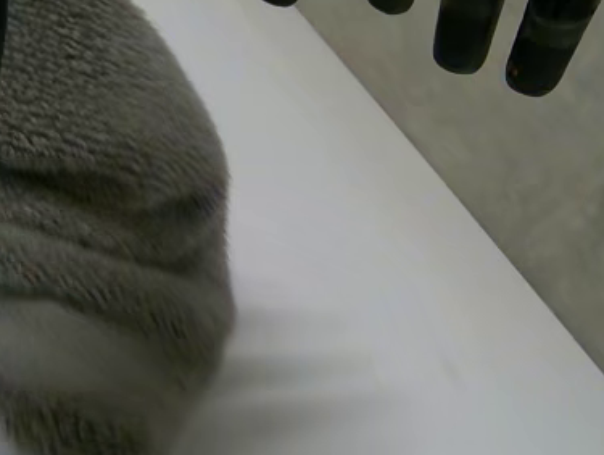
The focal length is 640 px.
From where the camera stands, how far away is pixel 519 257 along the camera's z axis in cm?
63.1

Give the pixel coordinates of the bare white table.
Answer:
[395,439]

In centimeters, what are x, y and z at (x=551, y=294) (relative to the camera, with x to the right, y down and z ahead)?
(23.3, 6.3, 60.7)

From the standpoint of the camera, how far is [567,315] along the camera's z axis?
59.5cm

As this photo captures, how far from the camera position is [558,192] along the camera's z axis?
61.4 cm

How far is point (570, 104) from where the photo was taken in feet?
2.021

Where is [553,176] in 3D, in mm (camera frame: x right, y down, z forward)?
(237, -48, 619)

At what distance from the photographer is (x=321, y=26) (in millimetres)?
838

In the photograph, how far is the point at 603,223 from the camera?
585 millimetres

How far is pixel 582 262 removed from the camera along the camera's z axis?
59.2 cm

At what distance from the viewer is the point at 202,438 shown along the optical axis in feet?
0.753
